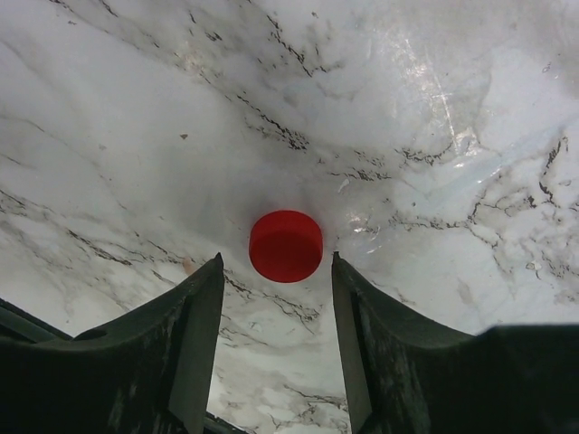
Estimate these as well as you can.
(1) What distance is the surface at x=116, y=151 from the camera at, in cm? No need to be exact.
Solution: 14 cm from the camera.
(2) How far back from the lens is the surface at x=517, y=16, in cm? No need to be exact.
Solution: 11 cm from the camera.
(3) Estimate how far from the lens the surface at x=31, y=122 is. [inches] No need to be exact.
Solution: Approximately 5 in.
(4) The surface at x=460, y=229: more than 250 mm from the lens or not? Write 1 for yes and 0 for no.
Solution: 0
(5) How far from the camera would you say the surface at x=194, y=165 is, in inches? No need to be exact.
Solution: It's about 6 in away.
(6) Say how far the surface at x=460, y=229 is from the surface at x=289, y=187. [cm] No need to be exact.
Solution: I get 8 cm.
